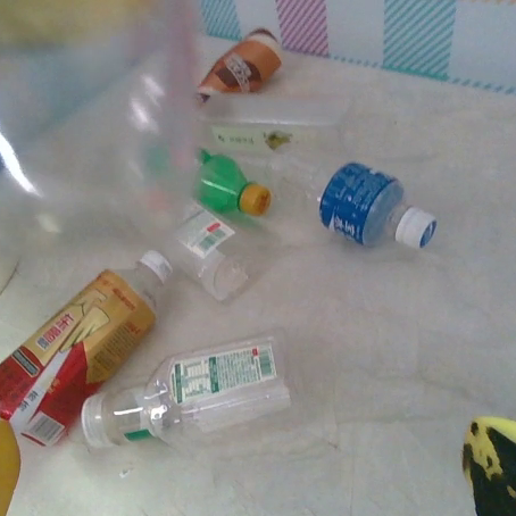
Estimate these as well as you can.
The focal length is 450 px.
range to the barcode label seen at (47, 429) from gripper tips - 12 inches
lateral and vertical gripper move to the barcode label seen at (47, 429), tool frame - left: 6 inches, then down: 7 inches
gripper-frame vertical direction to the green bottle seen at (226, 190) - down
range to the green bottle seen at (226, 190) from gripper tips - 14 inches
